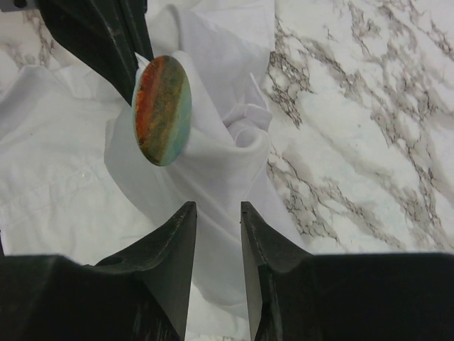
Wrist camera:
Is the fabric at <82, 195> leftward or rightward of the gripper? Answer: left
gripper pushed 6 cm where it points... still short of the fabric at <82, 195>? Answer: yep
